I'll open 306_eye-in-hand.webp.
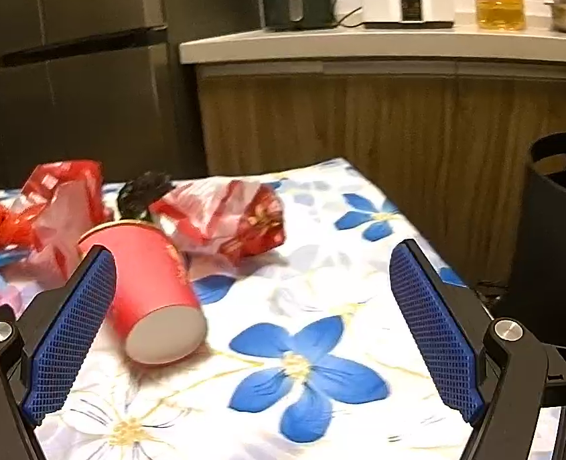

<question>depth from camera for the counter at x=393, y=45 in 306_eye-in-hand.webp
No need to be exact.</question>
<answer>74 centimeters</answer>
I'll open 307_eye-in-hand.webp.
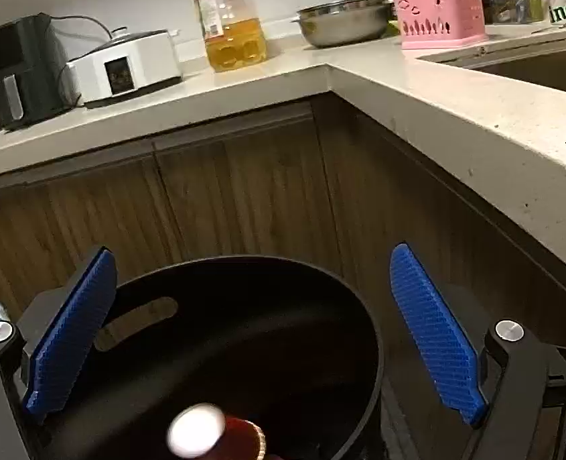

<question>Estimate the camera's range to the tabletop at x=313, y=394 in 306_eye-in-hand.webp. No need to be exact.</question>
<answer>22 centimeters</answer>
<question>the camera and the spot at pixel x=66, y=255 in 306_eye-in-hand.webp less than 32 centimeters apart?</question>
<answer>Yes</answer>
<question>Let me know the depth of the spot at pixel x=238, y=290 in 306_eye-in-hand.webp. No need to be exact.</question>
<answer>31 centimeters</answer>
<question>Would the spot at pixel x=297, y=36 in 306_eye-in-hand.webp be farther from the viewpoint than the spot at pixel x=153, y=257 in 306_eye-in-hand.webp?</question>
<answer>Yes</answer>
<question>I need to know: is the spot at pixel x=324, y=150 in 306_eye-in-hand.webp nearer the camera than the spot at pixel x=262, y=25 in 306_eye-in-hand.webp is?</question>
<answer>Yes</answer>
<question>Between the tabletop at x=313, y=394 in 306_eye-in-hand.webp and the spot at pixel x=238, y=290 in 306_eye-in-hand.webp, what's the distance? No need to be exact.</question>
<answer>11 centimeters</answer>
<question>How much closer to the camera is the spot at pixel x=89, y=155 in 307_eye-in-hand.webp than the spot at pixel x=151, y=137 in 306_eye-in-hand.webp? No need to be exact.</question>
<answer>21 centimeters</answer>
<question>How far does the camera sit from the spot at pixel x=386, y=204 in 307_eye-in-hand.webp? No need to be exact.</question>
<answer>61 centimeters</answer>
